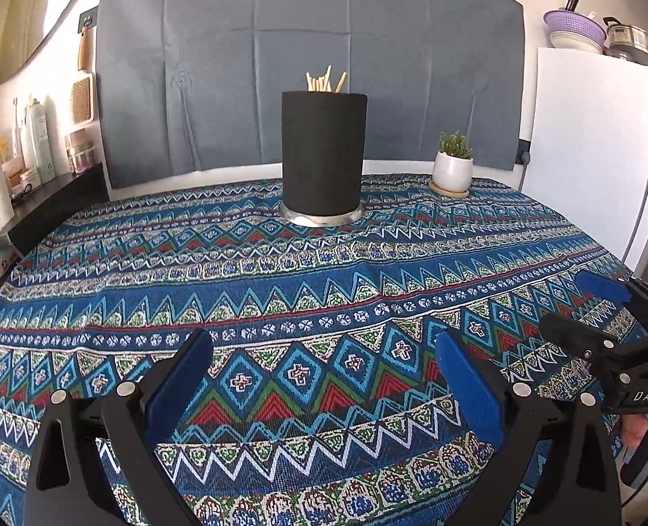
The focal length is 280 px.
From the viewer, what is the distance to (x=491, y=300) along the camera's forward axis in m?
0.226

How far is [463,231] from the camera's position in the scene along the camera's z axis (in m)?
0.339

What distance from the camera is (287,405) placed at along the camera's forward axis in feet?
0.481

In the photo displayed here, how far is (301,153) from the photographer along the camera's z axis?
30.4 centimetres

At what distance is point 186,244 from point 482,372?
311 mm

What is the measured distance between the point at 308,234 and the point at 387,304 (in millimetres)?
140

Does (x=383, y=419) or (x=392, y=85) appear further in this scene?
(x=392, y=85)

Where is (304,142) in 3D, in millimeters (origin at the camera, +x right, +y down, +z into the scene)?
(-22, -138, 296)

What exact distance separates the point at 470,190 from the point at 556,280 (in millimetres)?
319

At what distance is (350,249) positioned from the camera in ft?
0.950

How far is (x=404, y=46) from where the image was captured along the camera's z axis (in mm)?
477

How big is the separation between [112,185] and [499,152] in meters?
1.090

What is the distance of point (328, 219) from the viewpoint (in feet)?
1.123

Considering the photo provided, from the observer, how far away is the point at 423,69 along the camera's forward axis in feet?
1.697

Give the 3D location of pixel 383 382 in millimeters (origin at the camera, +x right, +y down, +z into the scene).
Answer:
(38, 76, 162)

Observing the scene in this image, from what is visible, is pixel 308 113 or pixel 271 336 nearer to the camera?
pixel 271 336

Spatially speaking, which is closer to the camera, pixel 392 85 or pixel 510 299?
pixel 510 299
